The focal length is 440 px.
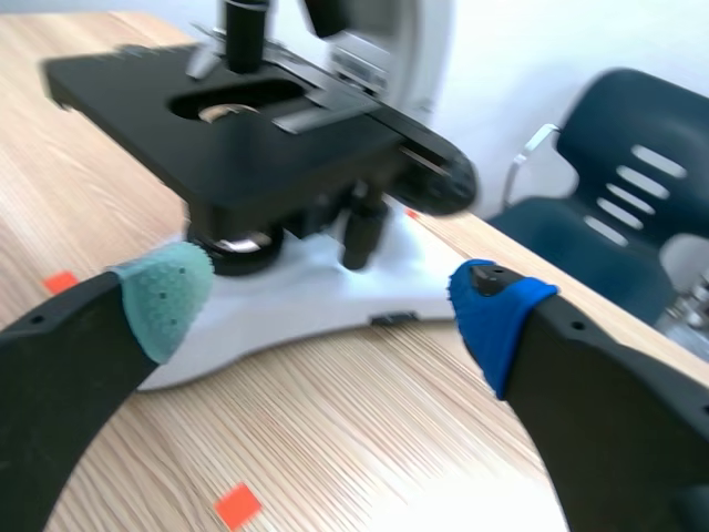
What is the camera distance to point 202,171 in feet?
0.546

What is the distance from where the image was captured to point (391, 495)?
0.268 meters

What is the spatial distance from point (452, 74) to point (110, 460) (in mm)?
1183

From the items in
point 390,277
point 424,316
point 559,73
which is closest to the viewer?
point 390,277

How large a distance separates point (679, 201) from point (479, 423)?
934 millimetres

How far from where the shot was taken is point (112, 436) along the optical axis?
0.844 ft

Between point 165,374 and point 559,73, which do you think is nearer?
point 165,374

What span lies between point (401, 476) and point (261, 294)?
14.7cm

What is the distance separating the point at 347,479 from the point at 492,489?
0.320ft

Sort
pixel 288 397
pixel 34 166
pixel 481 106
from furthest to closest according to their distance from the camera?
1. pixel 481 106
2. pixel 34 166
3. pixel 288 397

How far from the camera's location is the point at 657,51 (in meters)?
0.971

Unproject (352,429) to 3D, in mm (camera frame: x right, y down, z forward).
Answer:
(-6, 113, 294)

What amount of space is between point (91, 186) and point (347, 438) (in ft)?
1.106

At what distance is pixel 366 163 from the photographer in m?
0.210

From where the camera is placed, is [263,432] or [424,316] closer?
[263,432]

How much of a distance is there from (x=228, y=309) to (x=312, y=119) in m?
0.125

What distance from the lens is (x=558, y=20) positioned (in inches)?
39.88

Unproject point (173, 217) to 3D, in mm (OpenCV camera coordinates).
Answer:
(-176, -43, 405)

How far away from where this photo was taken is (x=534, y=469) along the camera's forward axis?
11.82 inches

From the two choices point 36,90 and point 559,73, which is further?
point 559,73

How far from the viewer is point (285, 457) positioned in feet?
0.888

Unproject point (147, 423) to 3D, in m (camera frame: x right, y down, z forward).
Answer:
(-0.133, 0.100, 0.267)

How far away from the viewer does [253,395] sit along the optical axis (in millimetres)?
296
